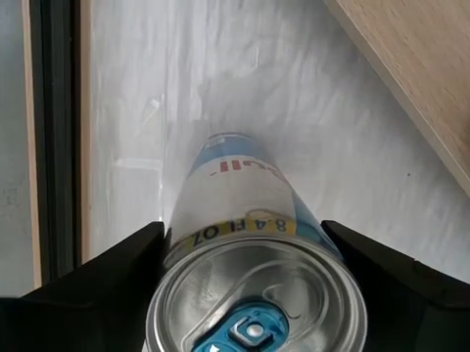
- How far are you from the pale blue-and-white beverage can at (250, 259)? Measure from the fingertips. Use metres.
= 0.039
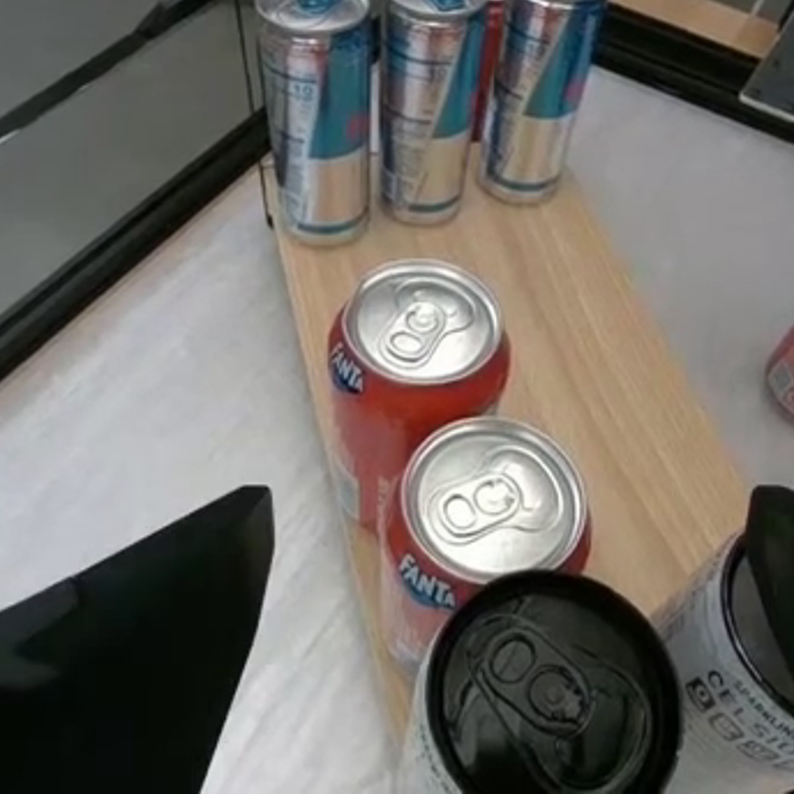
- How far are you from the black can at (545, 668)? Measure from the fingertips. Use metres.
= 0.065
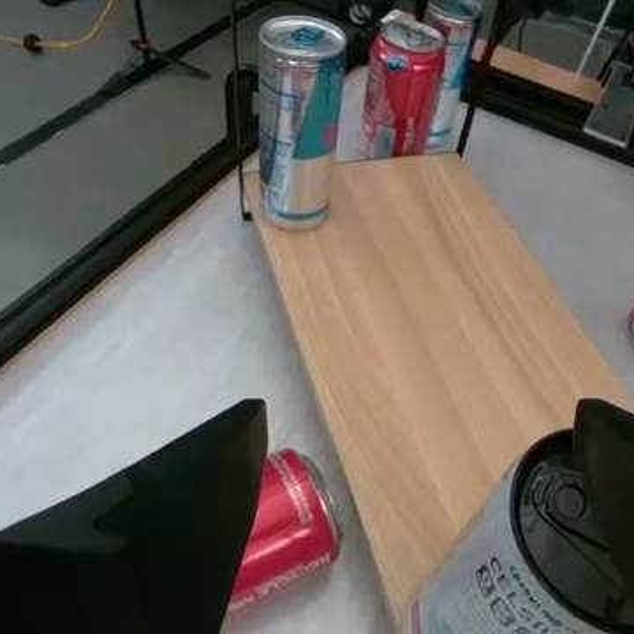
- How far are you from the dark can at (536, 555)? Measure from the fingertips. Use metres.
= 0.059
